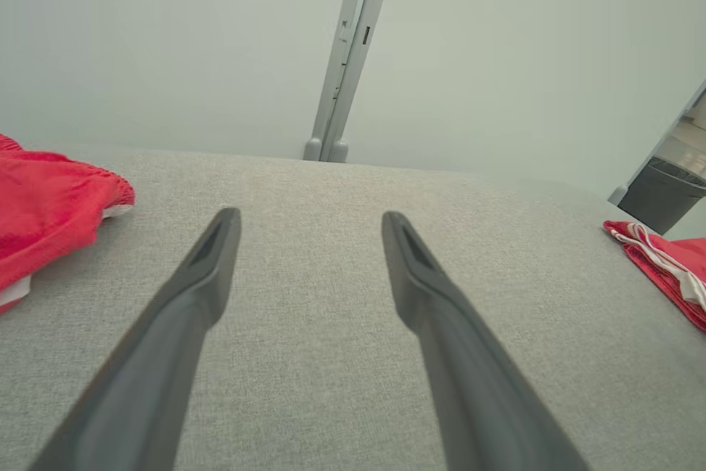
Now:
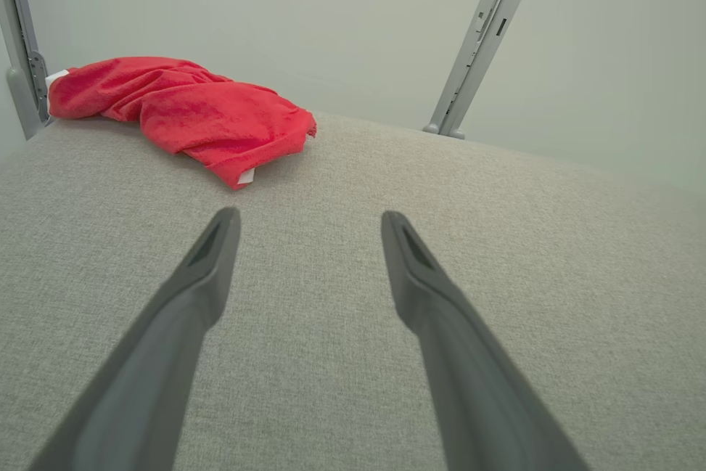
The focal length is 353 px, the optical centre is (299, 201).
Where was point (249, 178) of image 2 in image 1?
[20, 291]
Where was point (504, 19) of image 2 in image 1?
[368, 27]
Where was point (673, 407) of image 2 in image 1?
out of view
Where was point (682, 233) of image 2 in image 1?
[554, 243]
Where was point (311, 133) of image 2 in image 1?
[125, 201]
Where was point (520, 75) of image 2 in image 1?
[392, 81]
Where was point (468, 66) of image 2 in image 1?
[340, 76]
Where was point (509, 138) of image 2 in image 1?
[391, 144]
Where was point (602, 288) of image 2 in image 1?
hidden
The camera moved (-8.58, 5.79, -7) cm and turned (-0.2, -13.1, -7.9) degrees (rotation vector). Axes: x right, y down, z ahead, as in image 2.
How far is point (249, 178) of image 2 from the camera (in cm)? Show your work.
Same point in image 1: (20, 291)
Lens distortion: too large to triangulate
Depth ≈ 33.1 cm
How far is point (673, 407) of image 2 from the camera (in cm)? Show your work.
Same point in image 1: out of view, so can't triangulate
Depth ≈ 23.2 cm
